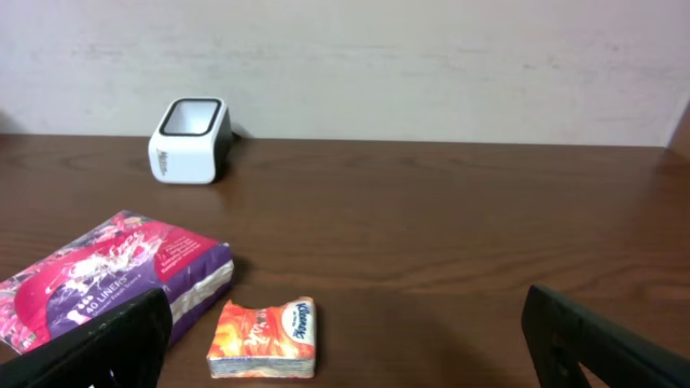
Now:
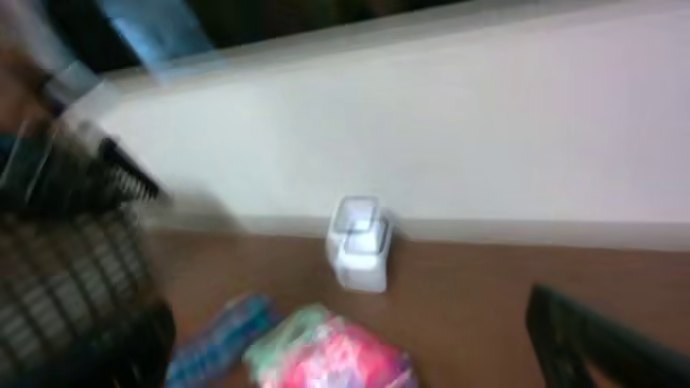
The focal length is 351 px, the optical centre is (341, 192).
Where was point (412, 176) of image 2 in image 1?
[262, 77]
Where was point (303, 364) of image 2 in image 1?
[65, 269]
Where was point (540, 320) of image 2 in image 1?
on the gripper
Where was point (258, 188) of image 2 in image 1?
[54, 91]
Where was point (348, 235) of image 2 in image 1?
[174, 134]
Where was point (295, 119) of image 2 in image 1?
out of view
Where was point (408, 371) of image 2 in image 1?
[228, 264]
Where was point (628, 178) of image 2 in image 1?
[474, 85]
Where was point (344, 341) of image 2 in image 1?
[140, 236]
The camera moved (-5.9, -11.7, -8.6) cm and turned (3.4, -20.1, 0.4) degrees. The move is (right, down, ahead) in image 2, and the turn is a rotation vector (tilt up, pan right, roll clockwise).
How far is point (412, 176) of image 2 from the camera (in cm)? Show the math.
Same point in image 1: (262, 77)
Lens distortion: small
Without the rotation = (262, 77) rotated by (-3.4, 20.1, -0.4) degrees = (386, 102)
Shift in y = 102 - 176 = -74 px
Pixels from centre = 102 - 192 = -90 px
Depth = (focal length * move down - pixels from centre * move ahead) / shift = (351 * (-11.7) - (-90) * (-8.6)) / (-74) = (-4106.7 - 774) / (-74) = -4880.7 / (-74) = 66.0 cm
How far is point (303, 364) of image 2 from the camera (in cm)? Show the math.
Same point in image 1: (65, 269)
Lens distortion: small
Without the rotation = (65, 269) rotated by (-3.4, 20.1, -0.4) degrees = (225, 277)
Shift in y = 277 - 364 = -87 px
Pixels from centre = 277 - 192 = 85 px
Depth = (focal length * move down - pixels from centre * move ahead) / shift = (351 * (-11.7) - 85 * (-8.6)) / (-87) = (-4106.7 - (-731)) / (-87) = -3375.7 / (-87) = 38.8 cm
